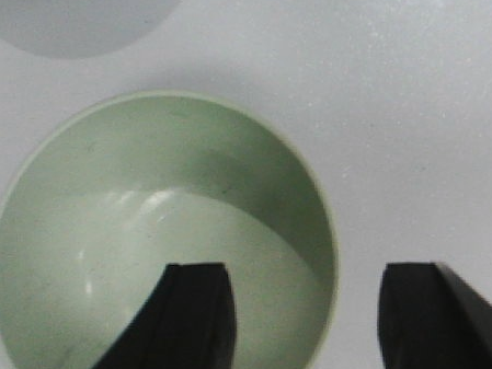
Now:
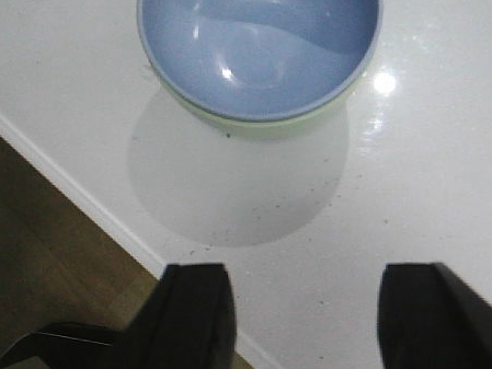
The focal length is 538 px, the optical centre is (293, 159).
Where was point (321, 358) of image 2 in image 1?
out of view
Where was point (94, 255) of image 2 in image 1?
hidden
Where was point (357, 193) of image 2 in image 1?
out of view
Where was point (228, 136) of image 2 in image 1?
hidden
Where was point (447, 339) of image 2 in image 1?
on the gripper
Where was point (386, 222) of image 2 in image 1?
out of view
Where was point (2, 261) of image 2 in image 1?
hidden
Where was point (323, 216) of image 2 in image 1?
out of view
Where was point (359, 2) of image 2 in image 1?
[314, 217]
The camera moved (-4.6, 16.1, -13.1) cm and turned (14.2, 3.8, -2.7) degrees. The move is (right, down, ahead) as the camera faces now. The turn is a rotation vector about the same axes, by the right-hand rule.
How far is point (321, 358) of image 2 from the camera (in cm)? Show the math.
Same point in image 1: out of view, so can't triangulate
Depth by eye ≈ 29.3 cm
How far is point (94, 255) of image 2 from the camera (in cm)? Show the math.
Same point in image 1: hidden, so can't triangulate
Depth by eye ≈ 109.2 cm
